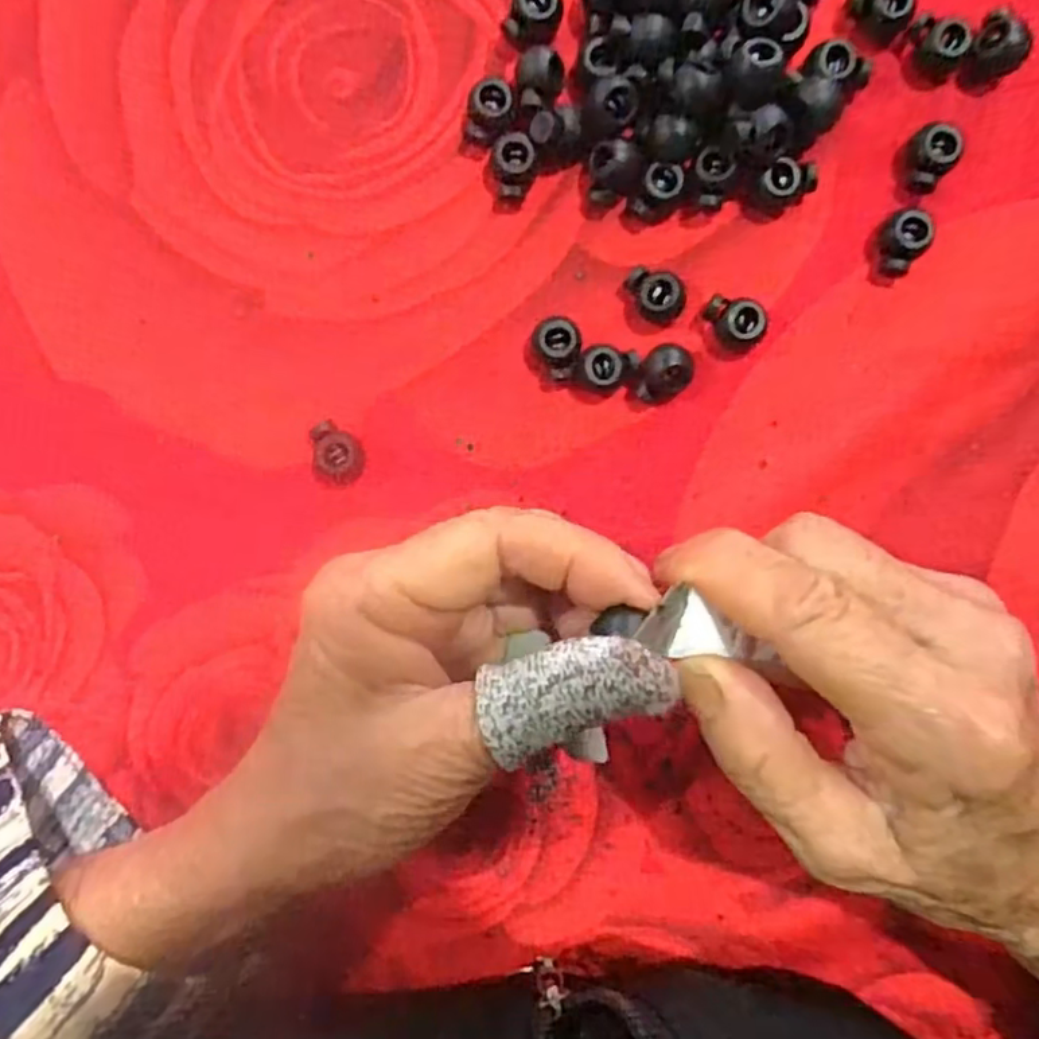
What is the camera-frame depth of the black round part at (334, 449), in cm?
24.8
